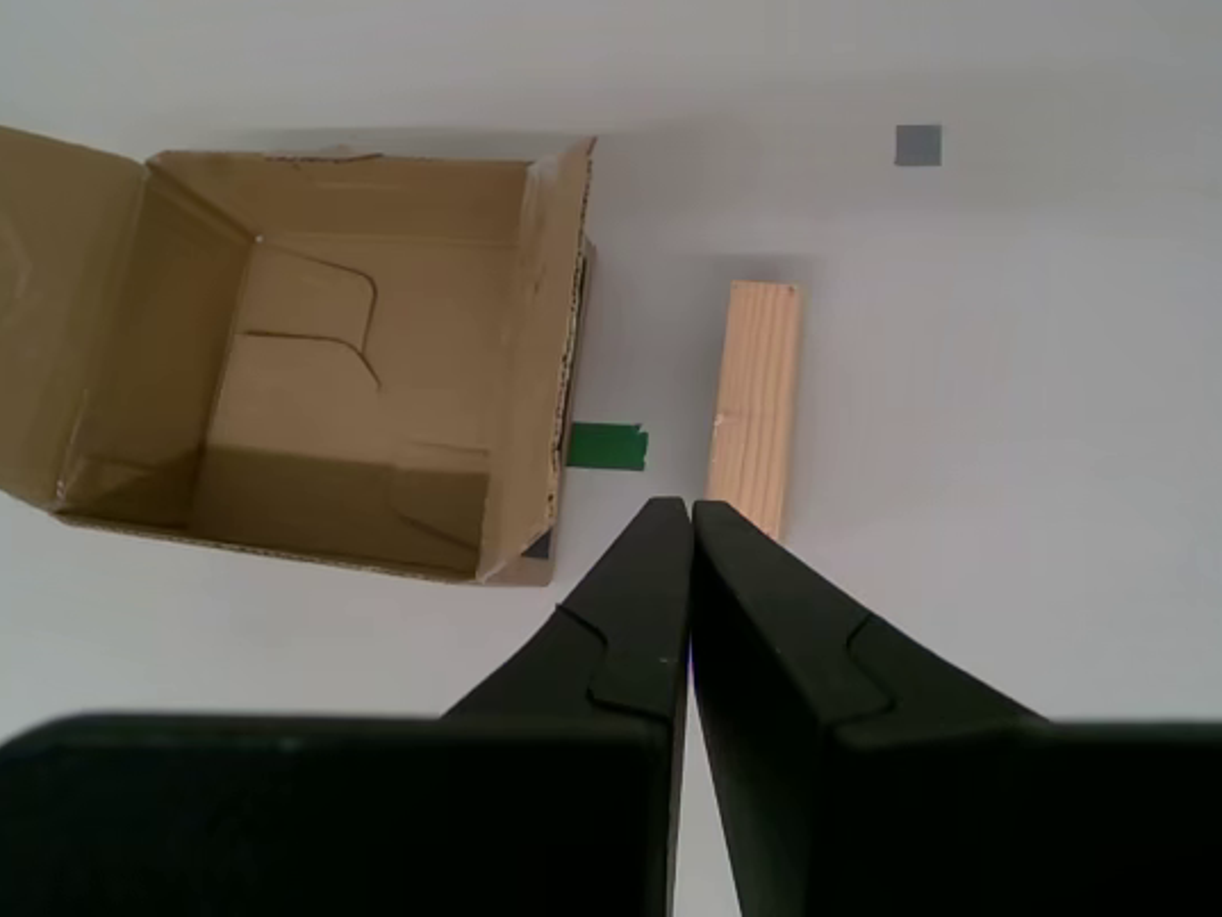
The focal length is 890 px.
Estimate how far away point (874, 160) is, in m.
0.50
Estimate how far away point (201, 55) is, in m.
0.63
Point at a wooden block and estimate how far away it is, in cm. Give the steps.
Position in the image: (763, 324)
Edge pixels: (717, 405), (792, 413)
Size in the image = sqrt((792 - 717)^2 + (413 - 405)^2) = 75 px
Real size: about 3.5 cm
Distance from the camera = focal length * real size / size in the image = 890 * 3.5 / 75 = 41.5 cm
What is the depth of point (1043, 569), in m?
0.43
